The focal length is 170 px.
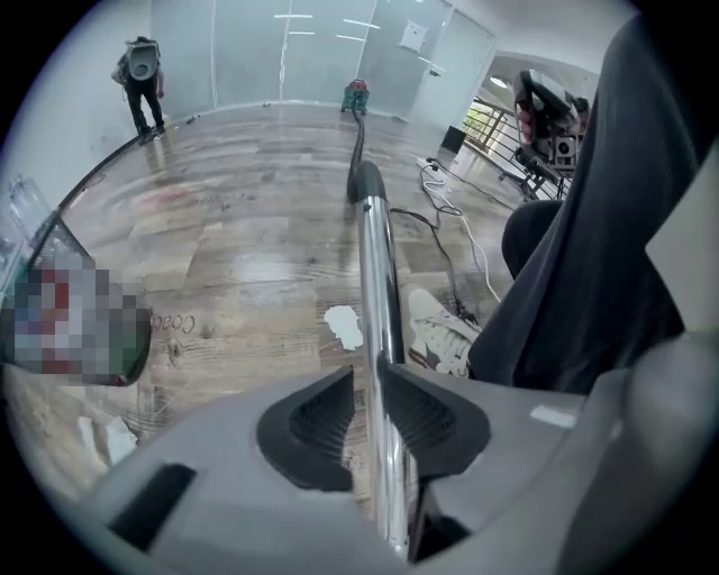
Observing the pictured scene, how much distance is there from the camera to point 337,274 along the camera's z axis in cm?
35.5

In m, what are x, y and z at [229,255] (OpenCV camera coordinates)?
(-0.304, -0.064, 0.320)

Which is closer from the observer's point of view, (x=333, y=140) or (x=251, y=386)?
(x=251, y=386)

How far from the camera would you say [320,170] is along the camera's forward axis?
1.908 ft

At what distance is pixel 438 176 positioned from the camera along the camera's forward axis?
78.2 cm

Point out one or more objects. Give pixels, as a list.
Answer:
- vacuum cleaner (356,94)
- person (143,78)
- pale shoe (444,332)

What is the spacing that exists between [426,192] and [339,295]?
623 mm

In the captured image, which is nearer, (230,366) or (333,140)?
(230,366)

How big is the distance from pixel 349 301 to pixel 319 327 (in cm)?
7.7

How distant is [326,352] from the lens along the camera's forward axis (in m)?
0.272

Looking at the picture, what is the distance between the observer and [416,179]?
72.1cm

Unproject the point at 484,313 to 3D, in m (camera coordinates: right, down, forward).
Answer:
(0.316, 0.079, 0.390)

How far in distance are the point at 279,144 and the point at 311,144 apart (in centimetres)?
17.4

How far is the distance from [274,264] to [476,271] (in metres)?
0.554

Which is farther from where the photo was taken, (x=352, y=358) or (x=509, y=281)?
(x=509, y=281)

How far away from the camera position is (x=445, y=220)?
573 mm

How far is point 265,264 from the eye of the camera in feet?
1.079

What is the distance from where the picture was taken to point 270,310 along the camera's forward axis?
285mm
